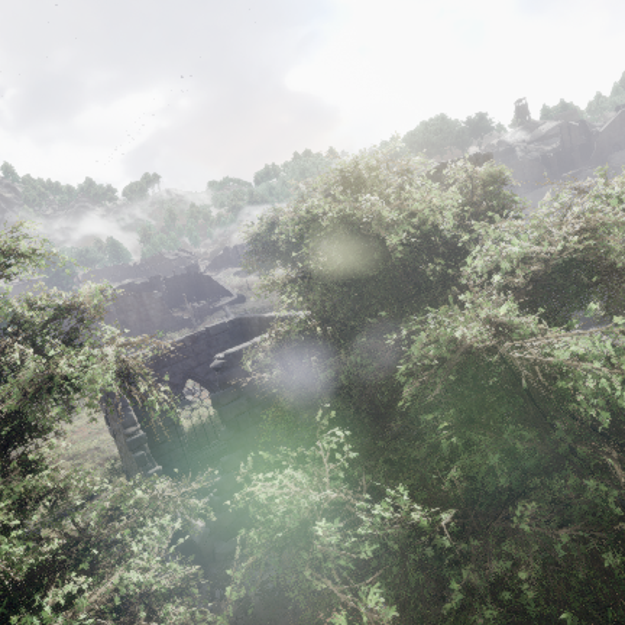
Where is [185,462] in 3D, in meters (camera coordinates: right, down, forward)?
(-4.60, 5.45, 17.04)

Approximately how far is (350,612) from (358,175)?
542 cm

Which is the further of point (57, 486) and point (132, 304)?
point (132, 304)

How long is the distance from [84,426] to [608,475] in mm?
24873

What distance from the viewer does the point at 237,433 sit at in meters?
12.2

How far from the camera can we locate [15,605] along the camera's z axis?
491 cm

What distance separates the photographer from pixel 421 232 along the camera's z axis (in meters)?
6.54

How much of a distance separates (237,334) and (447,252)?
12.2 metres

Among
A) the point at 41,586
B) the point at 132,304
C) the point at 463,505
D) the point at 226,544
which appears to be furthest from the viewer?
the point at 132,304

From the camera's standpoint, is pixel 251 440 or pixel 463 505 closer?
pixel 463 505

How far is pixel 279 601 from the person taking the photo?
32.4ft

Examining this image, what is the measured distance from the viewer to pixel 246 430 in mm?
12325

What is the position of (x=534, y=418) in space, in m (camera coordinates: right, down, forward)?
(1.57, 0.75, 3.25)

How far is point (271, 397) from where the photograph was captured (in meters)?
12.8

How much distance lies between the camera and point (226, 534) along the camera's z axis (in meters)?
11.9

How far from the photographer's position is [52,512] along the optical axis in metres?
7.17

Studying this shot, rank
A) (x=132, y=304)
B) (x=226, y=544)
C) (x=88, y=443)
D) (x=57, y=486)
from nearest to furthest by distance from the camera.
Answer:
(x=57, y=486)
(x=226, y=544)
(x=88, y=443)
(x=132, y=304)

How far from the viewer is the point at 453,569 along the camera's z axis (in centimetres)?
287

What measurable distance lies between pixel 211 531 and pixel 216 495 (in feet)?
2.75

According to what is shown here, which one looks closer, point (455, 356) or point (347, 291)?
point (455, 356)

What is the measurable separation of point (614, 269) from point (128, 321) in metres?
44.0

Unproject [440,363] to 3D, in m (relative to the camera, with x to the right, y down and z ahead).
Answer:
(0.88, 0.35, 3.15)

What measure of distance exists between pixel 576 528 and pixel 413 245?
13.7 ft
